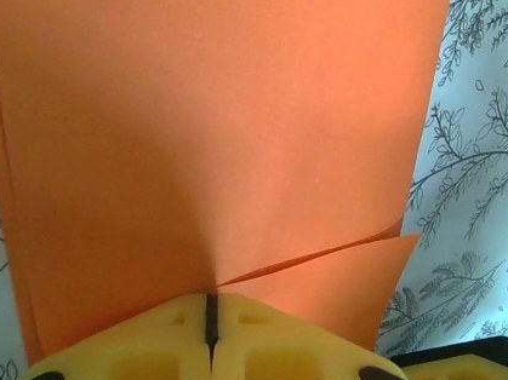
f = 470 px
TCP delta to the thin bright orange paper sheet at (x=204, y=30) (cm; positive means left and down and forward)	(0, -6, 1)
